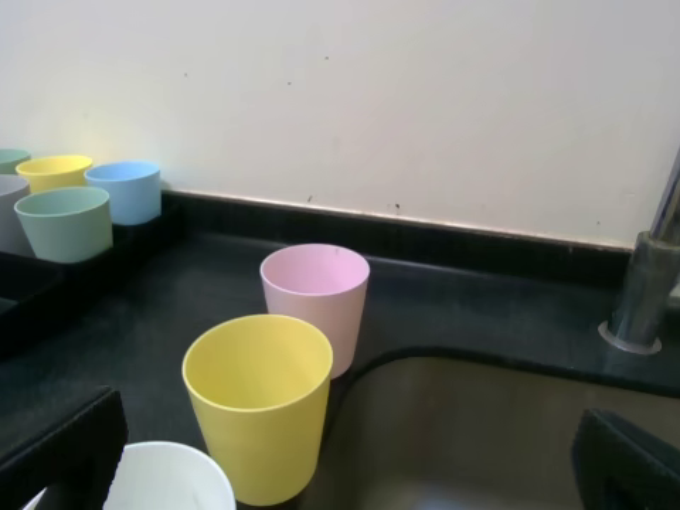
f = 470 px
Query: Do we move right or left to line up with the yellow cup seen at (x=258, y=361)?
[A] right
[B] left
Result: B
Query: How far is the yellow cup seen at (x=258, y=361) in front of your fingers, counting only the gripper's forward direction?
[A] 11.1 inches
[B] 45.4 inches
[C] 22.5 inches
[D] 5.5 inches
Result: D
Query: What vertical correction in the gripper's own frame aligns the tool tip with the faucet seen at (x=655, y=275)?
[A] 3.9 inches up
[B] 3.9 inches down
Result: B
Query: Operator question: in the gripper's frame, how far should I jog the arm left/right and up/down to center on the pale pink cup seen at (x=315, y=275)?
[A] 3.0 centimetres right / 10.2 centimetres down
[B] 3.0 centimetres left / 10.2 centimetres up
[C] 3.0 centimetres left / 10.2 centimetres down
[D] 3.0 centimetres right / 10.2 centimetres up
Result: C
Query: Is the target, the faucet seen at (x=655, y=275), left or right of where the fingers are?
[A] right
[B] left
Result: A
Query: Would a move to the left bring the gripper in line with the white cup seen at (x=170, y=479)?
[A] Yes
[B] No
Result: A
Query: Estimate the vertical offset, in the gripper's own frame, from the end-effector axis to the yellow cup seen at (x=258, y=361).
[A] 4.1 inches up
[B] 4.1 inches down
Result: B
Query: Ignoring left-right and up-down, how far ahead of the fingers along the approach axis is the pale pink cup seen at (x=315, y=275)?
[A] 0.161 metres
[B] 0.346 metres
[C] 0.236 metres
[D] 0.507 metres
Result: C
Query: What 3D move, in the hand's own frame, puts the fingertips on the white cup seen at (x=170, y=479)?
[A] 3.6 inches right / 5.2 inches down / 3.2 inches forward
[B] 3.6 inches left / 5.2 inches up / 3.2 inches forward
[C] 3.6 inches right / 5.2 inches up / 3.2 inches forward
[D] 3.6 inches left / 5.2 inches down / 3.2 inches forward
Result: D
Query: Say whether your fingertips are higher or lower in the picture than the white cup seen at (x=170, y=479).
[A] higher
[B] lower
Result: A
